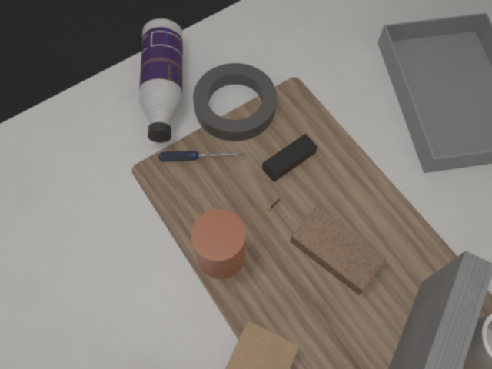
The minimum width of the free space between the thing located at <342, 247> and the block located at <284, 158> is 63 mm.
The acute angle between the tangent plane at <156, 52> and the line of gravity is 84°.
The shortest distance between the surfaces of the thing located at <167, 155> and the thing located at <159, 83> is 12 mm.
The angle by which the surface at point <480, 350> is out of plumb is 1°.
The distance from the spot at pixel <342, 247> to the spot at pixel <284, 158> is 134 mm.
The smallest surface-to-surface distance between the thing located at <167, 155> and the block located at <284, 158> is 29 mm.
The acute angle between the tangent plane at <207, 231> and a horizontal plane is 0°.
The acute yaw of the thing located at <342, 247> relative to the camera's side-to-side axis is 40°.
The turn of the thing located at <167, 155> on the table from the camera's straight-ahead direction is 87°.
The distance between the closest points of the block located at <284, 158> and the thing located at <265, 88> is 44 mm.
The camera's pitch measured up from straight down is 25°.
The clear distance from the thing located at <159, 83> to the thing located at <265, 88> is 14 mm.
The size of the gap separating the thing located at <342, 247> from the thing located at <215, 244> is 56 mm.
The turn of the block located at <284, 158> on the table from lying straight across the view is 38°.
